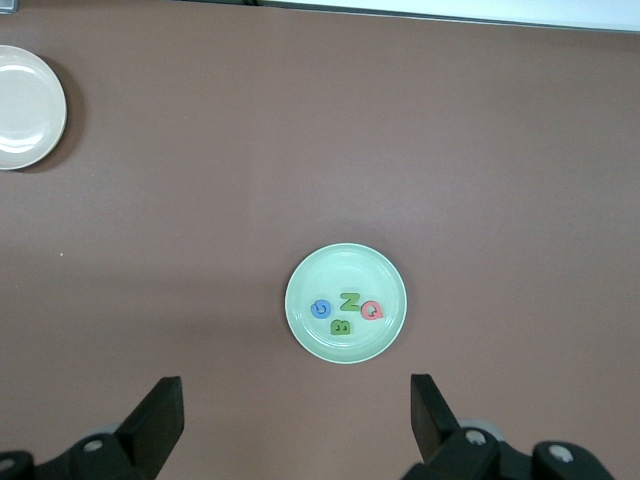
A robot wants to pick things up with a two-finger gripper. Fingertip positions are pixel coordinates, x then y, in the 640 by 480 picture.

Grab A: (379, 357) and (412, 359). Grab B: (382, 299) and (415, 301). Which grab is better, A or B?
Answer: B

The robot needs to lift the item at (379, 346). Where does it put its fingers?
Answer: [[283, 321], [306, 313]]

